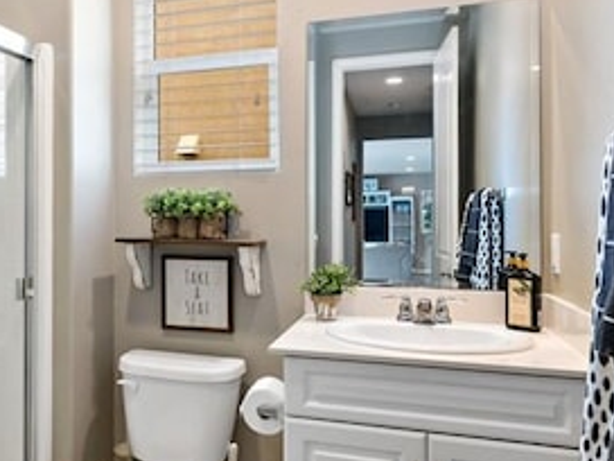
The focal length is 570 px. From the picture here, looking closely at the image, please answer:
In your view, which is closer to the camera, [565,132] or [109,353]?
[565,132]

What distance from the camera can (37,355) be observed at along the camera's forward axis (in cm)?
193

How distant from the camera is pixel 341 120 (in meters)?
2.09

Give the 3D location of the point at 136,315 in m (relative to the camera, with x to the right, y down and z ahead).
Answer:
(-0.68, 0.33, 2.17)

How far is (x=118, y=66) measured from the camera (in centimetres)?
218

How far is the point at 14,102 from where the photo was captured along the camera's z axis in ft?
6.21

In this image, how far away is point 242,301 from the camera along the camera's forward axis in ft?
6.96

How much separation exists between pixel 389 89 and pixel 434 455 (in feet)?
3.90

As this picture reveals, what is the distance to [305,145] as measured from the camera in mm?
2079

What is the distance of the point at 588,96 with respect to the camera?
1629 millimetres

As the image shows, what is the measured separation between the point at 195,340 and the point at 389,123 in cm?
106

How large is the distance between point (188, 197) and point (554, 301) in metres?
1.21

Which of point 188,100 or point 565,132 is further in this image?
point 188,100

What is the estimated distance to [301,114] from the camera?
208 centimetres

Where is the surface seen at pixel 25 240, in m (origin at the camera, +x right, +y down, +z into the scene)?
(-1.03, 0.04, 1.93)

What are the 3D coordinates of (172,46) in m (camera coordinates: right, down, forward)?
(-0.54, -0.73, 2.17)

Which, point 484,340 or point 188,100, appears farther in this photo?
point 188,100

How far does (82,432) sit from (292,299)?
91cm

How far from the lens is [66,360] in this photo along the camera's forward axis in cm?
193

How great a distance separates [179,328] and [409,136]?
1093 millimetres

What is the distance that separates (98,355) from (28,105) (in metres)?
0.98
